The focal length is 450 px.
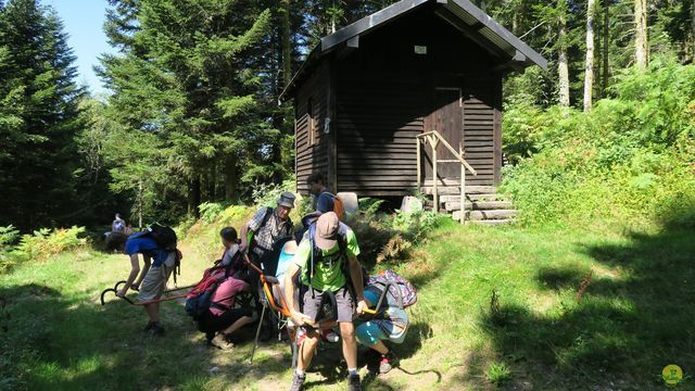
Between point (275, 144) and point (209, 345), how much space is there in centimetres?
1584

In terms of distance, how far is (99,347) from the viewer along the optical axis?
5.77 m

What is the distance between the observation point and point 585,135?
1165 centimetres

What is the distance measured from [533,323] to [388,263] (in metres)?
3.16

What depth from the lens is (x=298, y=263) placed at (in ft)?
13.3

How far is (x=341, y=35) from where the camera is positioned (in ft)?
33.0

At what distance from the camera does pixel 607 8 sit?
859 inches

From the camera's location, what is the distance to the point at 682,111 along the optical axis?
9.31m

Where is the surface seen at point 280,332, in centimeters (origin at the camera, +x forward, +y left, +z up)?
(579, 86, -177)

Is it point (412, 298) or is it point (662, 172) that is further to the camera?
point (662, 172)

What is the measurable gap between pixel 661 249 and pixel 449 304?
3208mm

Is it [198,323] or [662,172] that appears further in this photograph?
[662,172]

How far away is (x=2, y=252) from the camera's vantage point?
11.9 metres

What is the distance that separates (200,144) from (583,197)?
1355 cm

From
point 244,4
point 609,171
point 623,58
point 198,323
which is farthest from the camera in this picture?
point 623,58

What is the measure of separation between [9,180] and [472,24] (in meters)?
18.7

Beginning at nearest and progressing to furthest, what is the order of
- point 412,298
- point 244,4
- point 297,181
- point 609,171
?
point 412,298 < point 609,171 < point 297,181 < point 244,4

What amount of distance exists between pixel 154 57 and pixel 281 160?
6.85 metres

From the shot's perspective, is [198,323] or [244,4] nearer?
[198,323]

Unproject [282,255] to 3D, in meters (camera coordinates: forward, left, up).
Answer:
(5.20, 0.75, -0.70)

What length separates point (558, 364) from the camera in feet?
13.8

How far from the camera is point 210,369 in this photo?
5.14 meters

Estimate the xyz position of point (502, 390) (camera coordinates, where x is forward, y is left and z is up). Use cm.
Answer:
(409, -141, -177)
